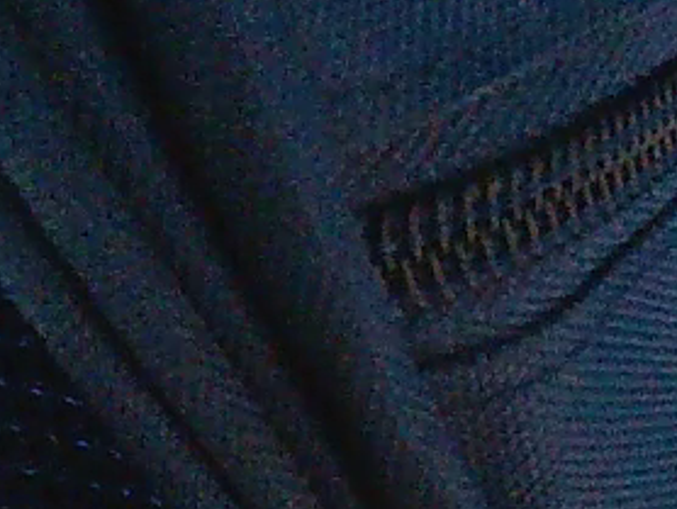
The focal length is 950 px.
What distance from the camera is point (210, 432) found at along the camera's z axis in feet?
0.231

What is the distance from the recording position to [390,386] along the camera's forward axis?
3.03 inches

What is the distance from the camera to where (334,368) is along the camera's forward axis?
0.253 feet

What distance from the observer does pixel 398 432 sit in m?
0.077

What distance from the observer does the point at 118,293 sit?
0.068m

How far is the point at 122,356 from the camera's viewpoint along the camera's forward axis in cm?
6.9

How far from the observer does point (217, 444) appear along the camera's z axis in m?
0.071
